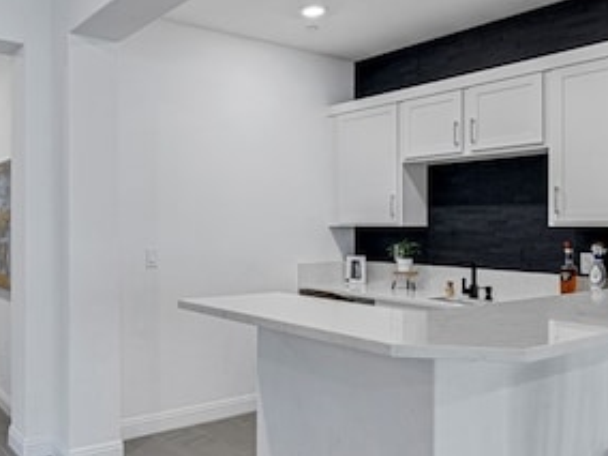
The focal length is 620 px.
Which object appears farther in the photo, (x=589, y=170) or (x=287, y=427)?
(x=589, y=170)

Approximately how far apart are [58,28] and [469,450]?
2.85 meters

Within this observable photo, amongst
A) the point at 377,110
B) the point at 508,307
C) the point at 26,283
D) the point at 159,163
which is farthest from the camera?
the point at 377,110

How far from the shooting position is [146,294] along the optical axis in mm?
3787

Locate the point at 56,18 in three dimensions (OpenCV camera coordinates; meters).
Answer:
(-1.36, -1.15, 3.23)

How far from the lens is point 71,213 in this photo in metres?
3.13

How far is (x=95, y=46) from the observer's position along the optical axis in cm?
320

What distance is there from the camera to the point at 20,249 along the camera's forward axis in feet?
10.7

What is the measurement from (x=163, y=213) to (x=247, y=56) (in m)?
1.29

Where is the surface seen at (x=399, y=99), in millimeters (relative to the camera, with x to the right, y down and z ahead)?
(604, -869, 4406)

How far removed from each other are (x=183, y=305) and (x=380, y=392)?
2.07 feet

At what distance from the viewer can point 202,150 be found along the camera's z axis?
4086 millimetres

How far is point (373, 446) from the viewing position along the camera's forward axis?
69.3 inches

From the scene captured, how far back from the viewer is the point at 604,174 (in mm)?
3515

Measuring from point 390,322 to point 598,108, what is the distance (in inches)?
94.6

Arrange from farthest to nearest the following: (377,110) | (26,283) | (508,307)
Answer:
(377,110)
(26,283)
(508,307)

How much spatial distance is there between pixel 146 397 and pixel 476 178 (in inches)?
102

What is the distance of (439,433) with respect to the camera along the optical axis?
1.62m

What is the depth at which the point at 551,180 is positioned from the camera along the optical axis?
3.72 m

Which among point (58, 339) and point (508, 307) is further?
point (58, 339)

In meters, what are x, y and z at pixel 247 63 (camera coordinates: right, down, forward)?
(-0.42, -1.15, 4.34)

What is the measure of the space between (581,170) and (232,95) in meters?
2.13

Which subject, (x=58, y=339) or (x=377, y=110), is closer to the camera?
(x=58, y=339)
